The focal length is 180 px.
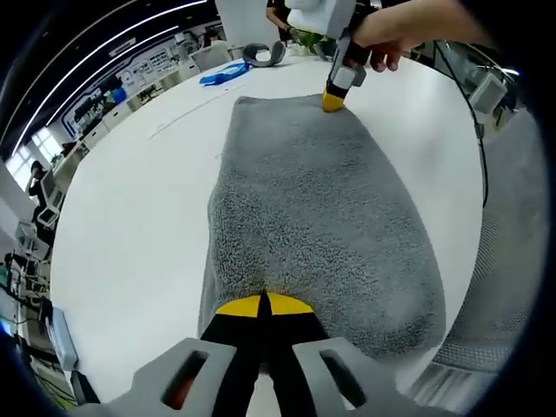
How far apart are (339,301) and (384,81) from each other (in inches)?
22.27

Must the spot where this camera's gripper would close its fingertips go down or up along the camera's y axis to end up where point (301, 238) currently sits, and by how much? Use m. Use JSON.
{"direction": "up", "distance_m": 0.032}

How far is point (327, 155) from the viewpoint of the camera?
0.560ft

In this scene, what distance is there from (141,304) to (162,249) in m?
0.063

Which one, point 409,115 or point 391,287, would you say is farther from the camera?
point 409,115

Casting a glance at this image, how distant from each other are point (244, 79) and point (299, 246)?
54.4cm

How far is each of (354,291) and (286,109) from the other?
0.243 m

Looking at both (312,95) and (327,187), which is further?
(312,95)

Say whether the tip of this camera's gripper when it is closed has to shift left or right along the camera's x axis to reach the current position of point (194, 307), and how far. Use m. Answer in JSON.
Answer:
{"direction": "left", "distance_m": 0.061}

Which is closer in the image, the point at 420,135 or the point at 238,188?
the point at 238,188

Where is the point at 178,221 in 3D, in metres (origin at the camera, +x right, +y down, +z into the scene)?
(-0.098, 0.011, 0.176)

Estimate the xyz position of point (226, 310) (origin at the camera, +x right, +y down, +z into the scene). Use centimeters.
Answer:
(-2.4, 5.1, 8.3)

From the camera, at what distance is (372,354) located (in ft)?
0.240

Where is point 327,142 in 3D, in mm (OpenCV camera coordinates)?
(60, -74, 182)

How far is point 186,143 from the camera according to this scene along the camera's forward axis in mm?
269

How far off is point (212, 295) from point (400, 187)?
186mm

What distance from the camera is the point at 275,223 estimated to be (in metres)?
0.134

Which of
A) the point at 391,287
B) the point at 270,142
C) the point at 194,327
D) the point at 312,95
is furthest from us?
the point at 312,95

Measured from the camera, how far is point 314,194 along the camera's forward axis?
14.7cm

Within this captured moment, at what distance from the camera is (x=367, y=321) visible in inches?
3.36

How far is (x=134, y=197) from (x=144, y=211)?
0.170 ft

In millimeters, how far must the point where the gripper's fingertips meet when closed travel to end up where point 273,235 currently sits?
34

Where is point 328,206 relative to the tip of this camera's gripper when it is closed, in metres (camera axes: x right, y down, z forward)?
(0.046, -0.054, 0.014)

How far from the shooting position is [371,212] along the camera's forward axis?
0.425 feet

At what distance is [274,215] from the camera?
0.138m

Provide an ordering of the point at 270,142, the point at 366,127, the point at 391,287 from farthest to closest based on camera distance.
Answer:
the point at 366,127 → the point at 270,142 → the point at 391,287

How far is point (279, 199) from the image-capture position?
0.485 ft
